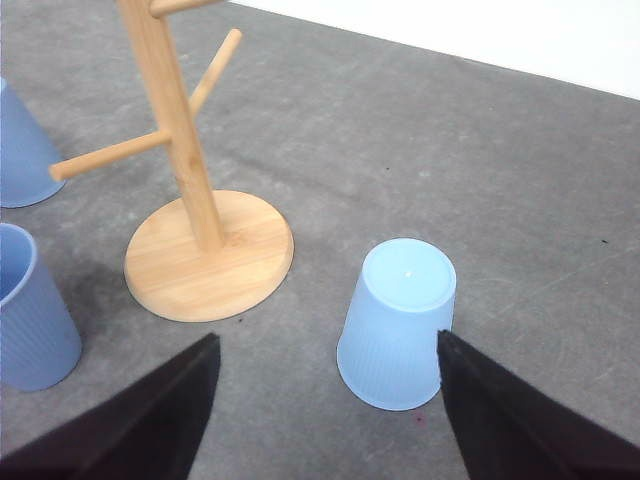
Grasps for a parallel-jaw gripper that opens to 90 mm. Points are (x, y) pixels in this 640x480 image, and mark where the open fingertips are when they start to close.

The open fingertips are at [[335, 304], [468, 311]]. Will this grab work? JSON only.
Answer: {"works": true}

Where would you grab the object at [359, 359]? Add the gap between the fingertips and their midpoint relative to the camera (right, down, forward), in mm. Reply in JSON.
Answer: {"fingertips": [[338, 295], [465, 326]], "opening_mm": 81, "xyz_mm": [46, 46, 287]}

